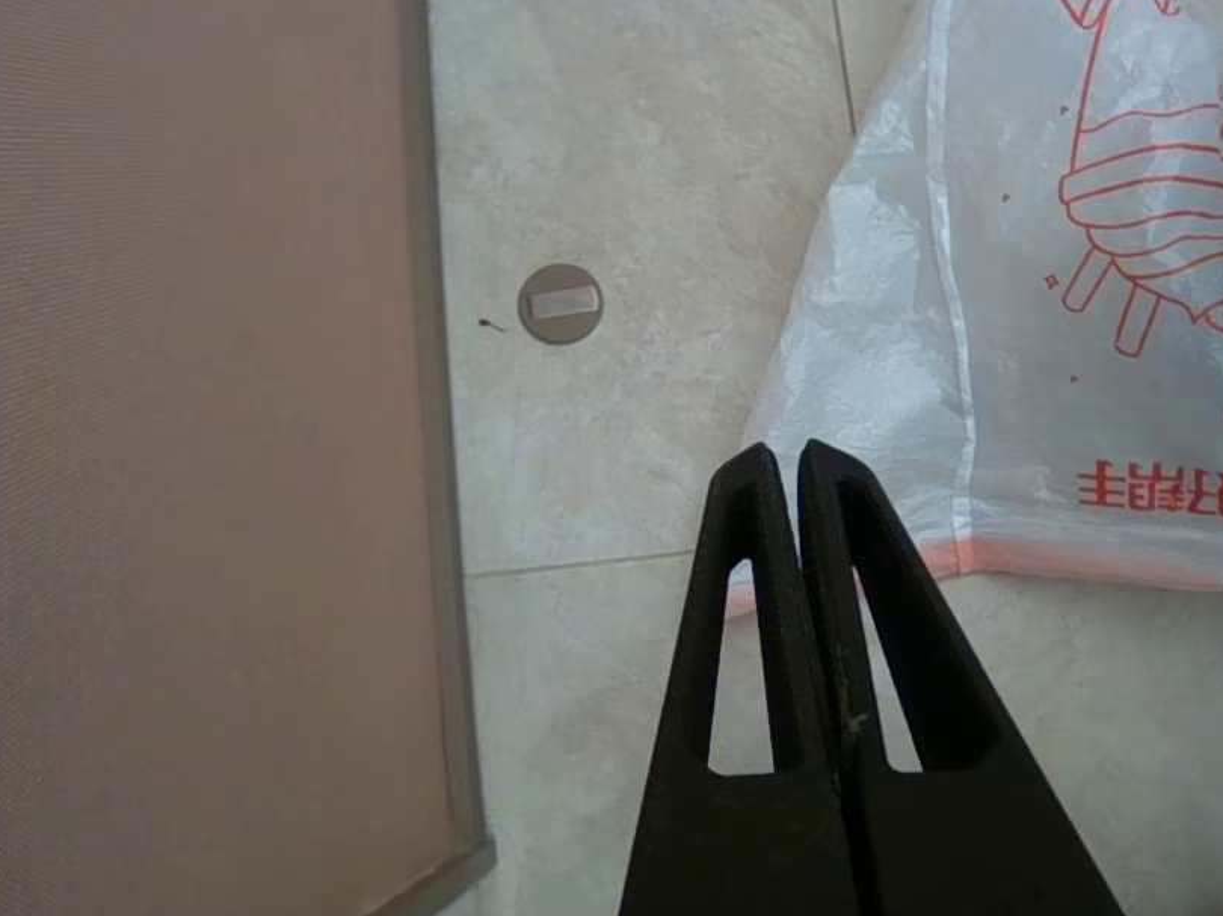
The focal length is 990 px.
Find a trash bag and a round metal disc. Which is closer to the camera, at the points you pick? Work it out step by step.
Trash bag: pixel (1033, 353), depth ~ 57.5 cm
Round metal disc: pixel (557, 293), depth ~ 69.9 cm
Depths: 57.5 < 69.9
Answer: trash bag
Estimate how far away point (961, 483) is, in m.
0.629
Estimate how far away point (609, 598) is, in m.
0.653
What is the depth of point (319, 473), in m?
0.455
